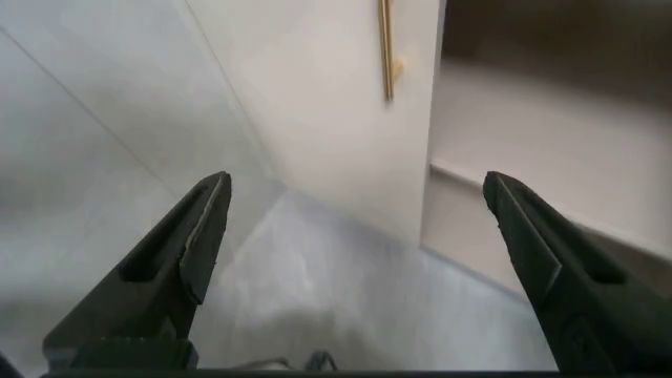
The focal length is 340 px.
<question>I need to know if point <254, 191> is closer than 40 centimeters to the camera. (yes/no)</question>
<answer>No.</answer>
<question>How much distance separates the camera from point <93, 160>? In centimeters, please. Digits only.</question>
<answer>53.5</answer>
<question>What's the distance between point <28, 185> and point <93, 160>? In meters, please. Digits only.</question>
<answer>0.086</answer>
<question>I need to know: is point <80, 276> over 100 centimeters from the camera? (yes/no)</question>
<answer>No.</answer>
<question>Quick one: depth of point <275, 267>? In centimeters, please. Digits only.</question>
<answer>88.5</answer>
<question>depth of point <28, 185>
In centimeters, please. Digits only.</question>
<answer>48.3</answer>
